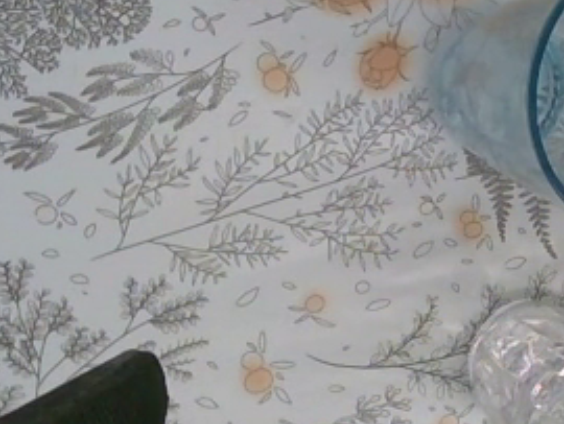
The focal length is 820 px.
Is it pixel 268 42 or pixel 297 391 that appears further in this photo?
pixel 297 391

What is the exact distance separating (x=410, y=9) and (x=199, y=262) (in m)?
0.14

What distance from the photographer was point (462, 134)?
332mm

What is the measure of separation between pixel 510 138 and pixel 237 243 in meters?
0.15

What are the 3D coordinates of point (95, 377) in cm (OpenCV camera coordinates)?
(-2.9, 2.6, 13.2)

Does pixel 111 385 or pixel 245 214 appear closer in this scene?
pixel 111 385

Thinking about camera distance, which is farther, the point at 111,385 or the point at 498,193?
the point at 498,193

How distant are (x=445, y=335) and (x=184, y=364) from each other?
0.12 m

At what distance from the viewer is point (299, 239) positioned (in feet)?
1.18

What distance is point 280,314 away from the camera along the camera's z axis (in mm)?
363

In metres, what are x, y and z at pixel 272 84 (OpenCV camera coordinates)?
(-0.003, -0.052, 0.347)

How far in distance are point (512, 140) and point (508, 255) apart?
14.1 cm

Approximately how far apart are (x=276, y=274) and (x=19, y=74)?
0.421 feet

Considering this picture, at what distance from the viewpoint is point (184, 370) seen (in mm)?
362

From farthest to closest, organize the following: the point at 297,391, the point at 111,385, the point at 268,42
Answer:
the point at 297,391 > the point at 268,42 > the point at 111,385

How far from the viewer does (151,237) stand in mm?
352

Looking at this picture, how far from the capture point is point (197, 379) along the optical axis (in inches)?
14.32

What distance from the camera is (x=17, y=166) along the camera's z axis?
34.3cm

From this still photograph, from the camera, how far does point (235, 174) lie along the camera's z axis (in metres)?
0.35

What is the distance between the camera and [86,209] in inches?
13.69

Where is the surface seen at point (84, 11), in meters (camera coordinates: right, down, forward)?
(-0.075, -0.077, 0.336)

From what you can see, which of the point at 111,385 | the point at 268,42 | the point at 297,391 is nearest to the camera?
the point at 111,385

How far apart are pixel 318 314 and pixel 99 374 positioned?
237 mm
